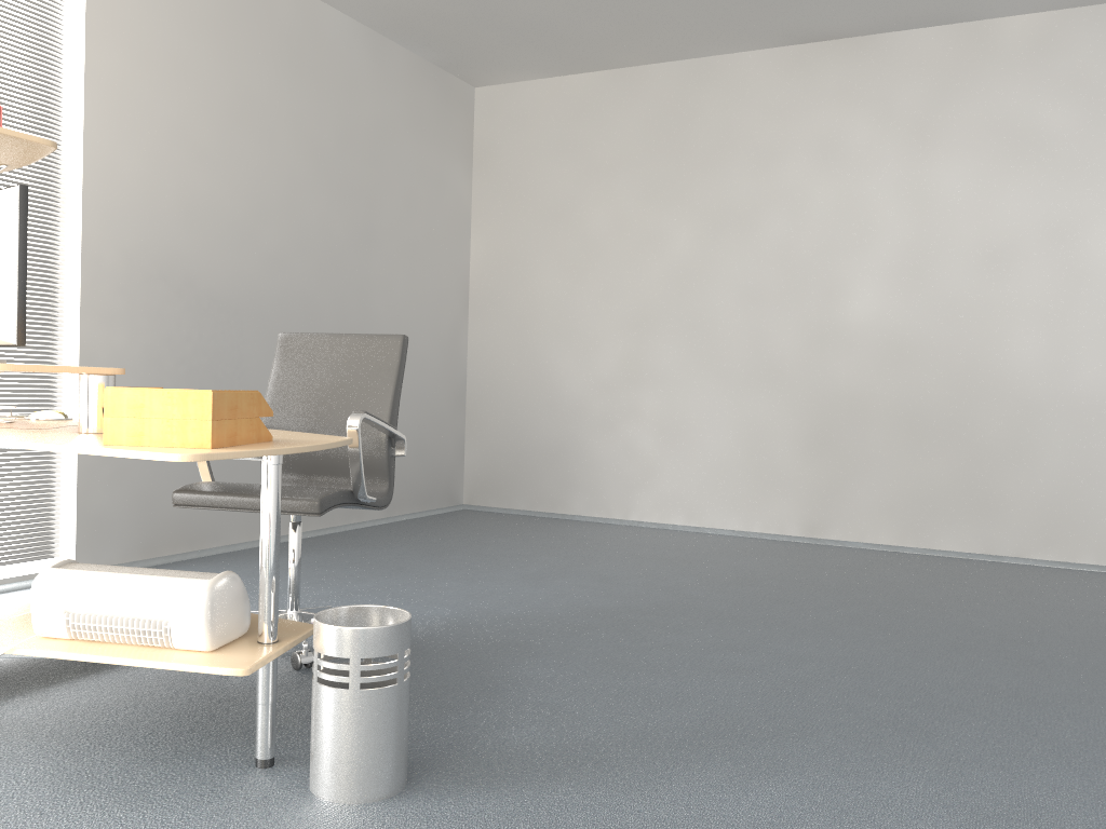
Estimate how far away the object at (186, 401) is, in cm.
205.0
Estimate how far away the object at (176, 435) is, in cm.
205.1
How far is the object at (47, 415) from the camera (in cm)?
291.4
